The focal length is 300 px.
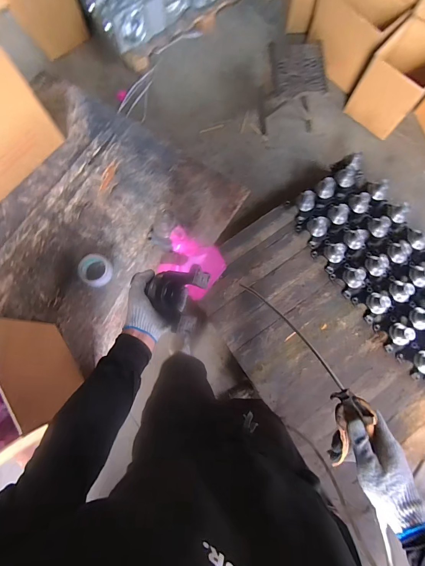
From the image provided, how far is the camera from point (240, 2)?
1686mm

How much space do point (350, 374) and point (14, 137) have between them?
4.966 ft

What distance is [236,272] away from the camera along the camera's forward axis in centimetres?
133.5

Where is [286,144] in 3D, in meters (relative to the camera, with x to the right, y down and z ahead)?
(0.391, -0.734, 1.566)

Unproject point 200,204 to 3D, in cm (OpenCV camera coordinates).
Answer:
(-4.1, -27.1, 101.1)

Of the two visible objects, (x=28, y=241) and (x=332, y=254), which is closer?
(x=28, y=241)

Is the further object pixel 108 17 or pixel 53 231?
pixel 108 17

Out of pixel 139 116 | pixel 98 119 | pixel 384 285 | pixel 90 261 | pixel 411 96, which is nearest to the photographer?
pixel 90 261

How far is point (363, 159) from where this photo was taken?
5.227 feet

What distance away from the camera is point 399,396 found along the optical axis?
47.18 inches

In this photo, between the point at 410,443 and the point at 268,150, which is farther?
the point at 268,150

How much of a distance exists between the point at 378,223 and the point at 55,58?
6.277 ft

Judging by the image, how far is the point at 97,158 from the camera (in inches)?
41.39

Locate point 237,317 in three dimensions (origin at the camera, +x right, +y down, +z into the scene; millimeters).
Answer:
(110, 154, 1299)

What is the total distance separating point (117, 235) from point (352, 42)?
1480 mm

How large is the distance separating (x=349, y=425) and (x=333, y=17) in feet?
6.17

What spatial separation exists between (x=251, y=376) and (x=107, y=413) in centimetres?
93.5

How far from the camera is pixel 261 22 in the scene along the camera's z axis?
1715 mm

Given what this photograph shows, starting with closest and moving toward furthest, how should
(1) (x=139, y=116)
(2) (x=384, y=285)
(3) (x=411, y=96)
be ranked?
(2) (x=384, y=285), (3) (x=411, y=96), (1) (x=139, y=116)

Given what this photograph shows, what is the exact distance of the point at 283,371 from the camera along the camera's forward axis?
1.25 meters

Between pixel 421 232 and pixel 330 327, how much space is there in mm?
545

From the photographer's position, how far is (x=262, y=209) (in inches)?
58.03

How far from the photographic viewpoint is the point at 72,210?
3.337 ft
